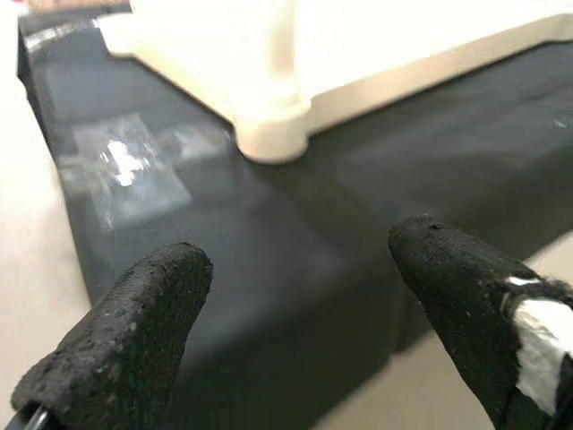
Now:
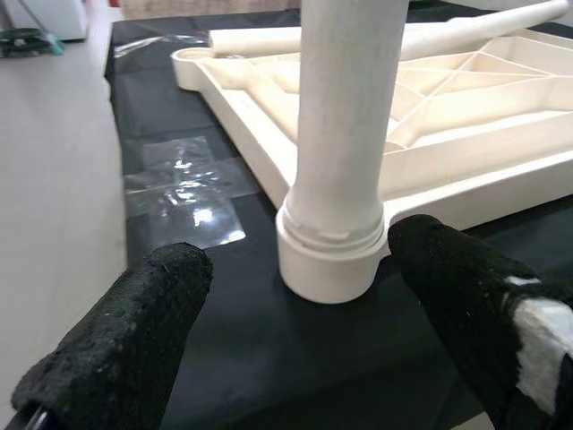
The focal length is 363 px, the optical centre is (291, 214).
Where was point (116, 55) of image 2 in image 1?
[27, 47]
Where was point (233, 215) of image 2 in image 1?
[178, 182]
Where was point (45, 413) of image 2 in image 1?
on the gripper
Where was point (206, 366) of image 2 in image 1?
hidden
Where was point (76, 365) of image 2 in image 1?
on the gripper
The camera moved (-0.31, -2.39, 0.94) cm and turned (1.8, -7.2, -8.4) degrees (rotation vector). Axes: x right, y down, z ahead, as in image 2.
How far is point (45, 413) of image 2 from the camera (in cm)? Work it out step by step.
Same point in image 1: it moves with the camera, so can't triangulate
Depth by eye ≈ 5.1 cm
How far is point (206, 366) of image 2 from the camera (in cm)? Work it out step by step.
Same point in image 1: hidden, so can't triangulate
Depth by eye ≈ 15.1 cm
